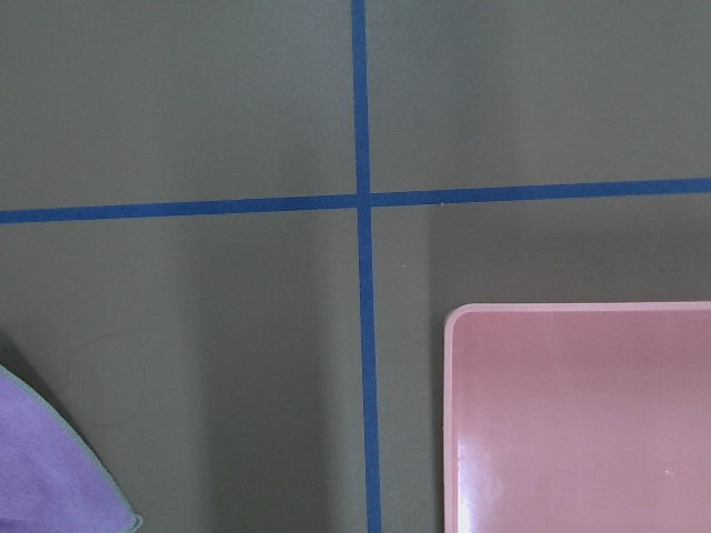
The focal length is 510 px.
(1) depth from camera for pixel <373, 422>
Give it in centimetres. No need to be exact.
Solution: Approximately 37 cm.
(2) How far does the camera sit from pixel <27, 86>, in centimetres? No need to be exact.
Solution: 39 cm or so.
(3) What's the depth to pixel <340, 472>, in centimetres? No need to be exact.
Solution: 37 cm.
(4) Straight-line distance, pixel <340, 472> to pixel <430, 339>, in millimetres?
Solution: About 118 mm apart.
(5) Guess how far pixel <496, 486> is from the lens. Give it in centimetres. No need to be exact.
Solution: Close to 36 cm.
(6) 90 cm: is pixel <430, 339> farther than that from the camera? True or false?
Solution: false
